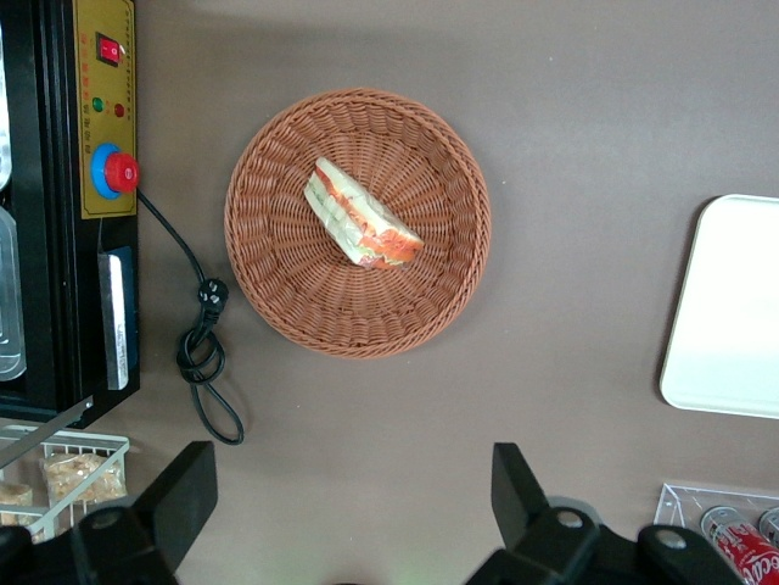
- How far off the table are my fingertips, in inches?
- Approximately 16.7 in.
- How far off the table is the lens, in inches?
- Approximately 22.5 in.
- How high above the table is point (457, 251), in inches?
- Approximately 1.2 in.
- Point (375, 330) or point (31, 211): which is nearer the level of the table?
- Point (375, 330).
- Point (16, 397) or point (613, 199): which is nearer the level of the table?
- Point (613, 199).
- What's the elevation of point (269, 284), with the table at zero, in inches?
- Approximately 1.4 in.
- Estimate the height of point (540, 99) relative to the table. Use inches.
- Approximately 0.0 in.
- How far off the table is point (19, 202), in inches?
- Approximately 5.7 in.
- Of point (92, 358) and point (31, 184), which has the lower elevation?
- Point (92, 358).
